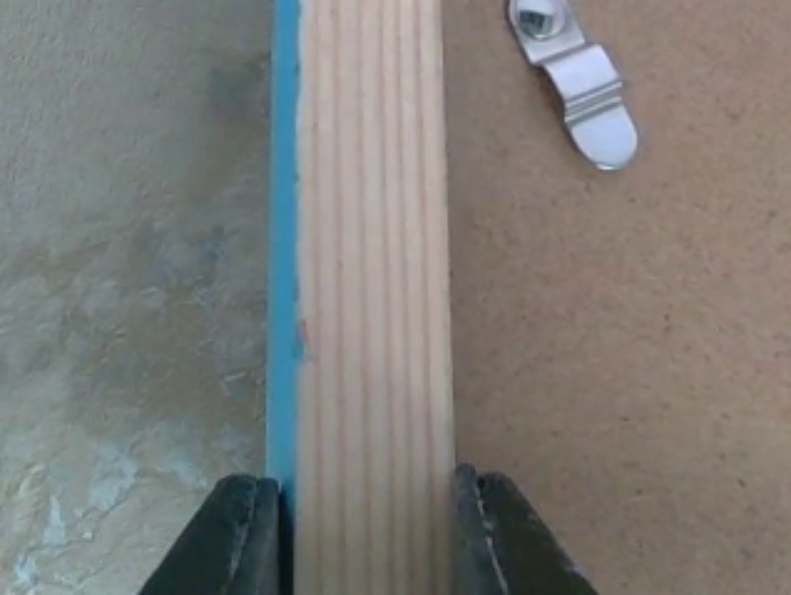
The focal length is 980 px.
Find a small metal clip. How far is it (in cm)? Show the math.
Pixel: (583, 70)
Endpoints: (556, 84), (608, 54)
Apparent size = sqrt((608 - 556)^2 + (84 - 54)^2) = 60 px
True size ≈ 1.1 cm
Distance = focal length * true size / apparent size = 980 * 1.1 / 60 = 18.0 cm
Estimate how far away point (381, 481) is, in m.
0.090
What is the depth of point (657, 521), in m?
0.171
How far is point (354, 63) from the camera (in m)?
0.101
